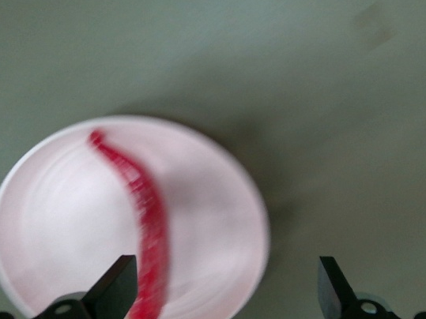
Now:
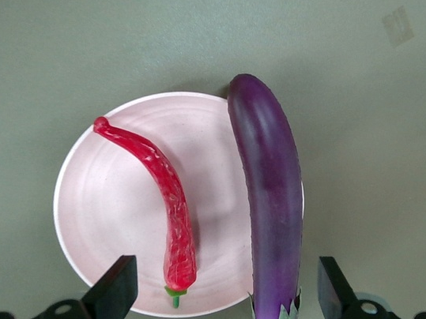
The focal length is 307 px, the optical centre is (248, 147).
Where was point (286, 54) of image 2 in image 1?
[236, 72]
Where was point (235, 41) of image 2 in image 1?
[178, 61]
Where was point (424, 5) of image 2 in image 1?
[397, 6]
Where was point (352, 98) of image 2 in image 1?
[318, 116]
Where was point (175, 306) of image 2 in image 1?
out of view
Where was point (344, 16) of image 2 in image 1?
[301, 24]
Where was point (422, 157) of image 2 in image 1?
[405, 178]
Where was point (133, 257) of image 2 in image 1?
on the gripper
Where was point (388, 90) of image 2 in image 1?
[360, 105]
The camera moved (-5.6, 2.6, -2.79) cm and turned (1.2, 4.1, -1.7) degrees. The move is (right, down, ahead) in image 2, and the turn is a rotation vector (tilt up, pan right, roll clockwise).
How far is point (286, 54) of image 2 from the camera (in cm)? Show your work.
Match in image 1: (236, 72)
Lens distortion: small
Without the rotation = (236, 72) rotated by (-1.2, -4.1, 1.7) degrees = (216, 78)
Parallax in x = 216 - 286 = -70 px
Pixels from centre = 216 - 248 = -32 px
Depth = (focal length × move right - pixels from centre × move ahead) / parallax = (307 × (-5.6) - (-32) × (-2.79)) / (-70) = (-1719.2 - 89.28) / (-70) = -1808.48 / (-70) = 25.8 cm
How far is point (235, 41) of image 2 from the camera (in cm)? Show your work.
Match in image 1: (178, 61)
Lens distortion: small
Without the rotation = (178, 61) rotated by (-1.2, -4.1, 1.7) degrees = (157, 64)
Parallax in x = 157 - 235 = -78 px
Pixels from centre = 157 - 248 = -91 px
Depth = (focal length × move right - pixels from centre × move ahead) / parallax = (307 × (-5.6) - (-91) × (-2.79)) / (-78) = (-1719.2 - 253.89) / (-78) = -1973.09 / (-78) = 25.3 cm
